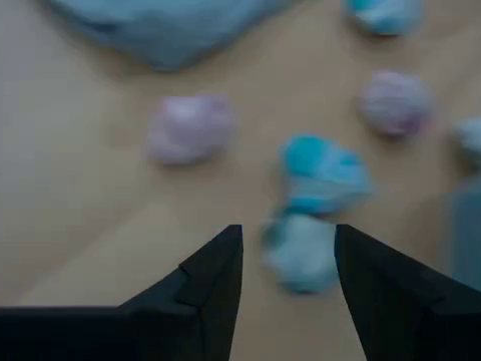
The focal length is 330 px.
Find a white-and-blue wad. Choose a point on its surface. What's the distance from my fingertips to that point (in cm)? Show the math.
Where the fingertips would meet: pixel (291, 240), depth ≈ 11.0 cm
White-and-blue wad: pixel (302, 251), depth ≈ 18.4 cm
Ahead = object depth - fingertip depth = 18.4 - 11.0 = 7.4 cm
Right of the fingertips ≈ 1.3 cm
Down from the fingertips ≈ 1.9 cm
Total distance = sqrt(ahead^2 + right^2 + down^2) = sqrt(7.4^2 + 1.3^2 + 1.9^2) = 7.7 cm
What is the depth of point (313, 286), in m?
0.18
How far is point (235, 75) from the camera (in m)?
0.26
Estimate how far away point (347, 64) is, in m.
0.27
